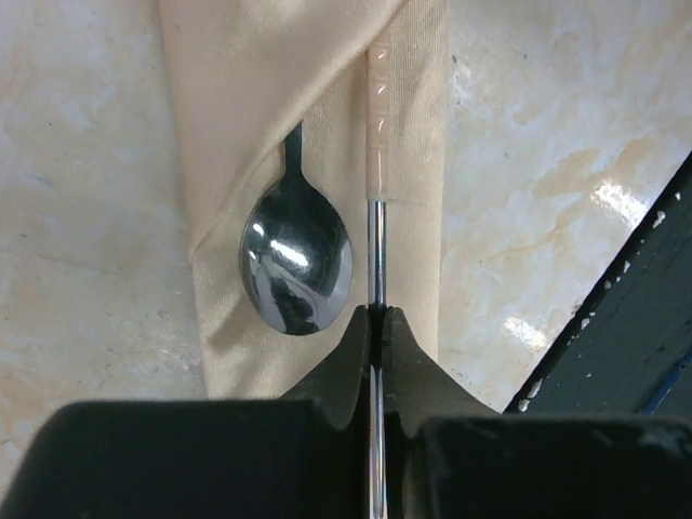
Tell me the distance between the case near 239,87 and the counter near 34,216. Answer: 3.1 in
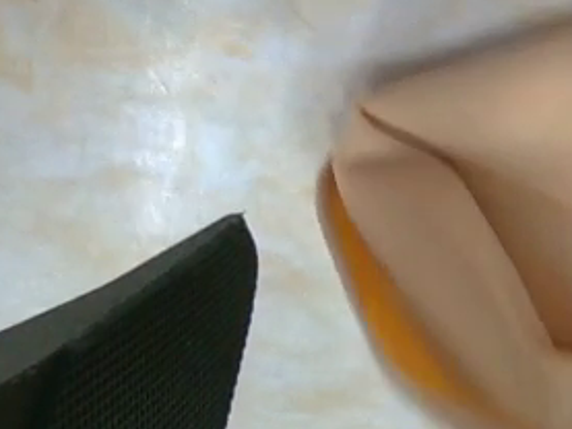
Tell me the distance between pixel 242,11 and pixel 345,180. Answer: 1.7 in
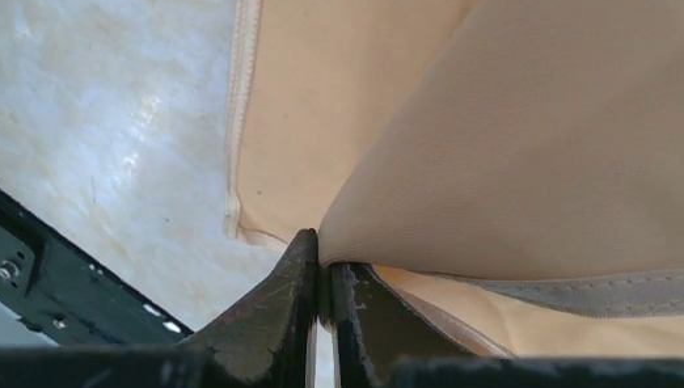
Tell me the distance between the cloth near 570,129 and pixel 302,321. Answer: 4.2 in
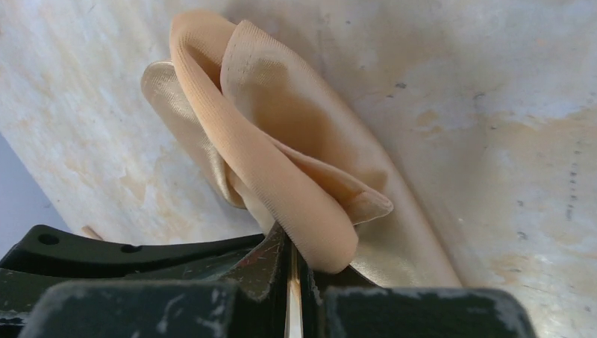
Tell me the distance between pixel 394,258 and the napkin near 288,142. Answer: 2.5 in
